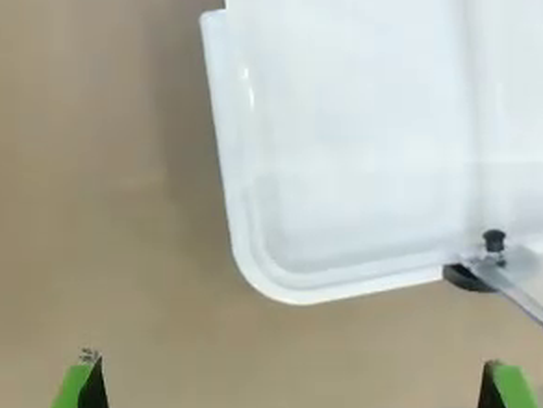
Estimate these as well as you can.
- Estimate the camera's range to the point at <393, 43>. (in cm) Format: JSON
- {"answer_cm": 39.4}
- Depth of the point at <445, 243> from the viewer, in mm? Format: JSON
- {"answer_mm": 427}
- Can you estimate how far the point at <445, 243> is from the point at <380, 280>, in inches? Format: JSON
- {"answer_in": 2.0}
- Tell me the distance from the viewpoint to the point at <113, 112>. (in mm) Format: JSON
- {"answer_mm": 390}
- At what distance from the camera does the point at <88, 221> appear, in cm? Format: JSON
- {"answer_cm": 40.5}
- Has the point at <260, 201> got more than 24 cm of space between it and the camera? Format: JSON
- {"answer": true}
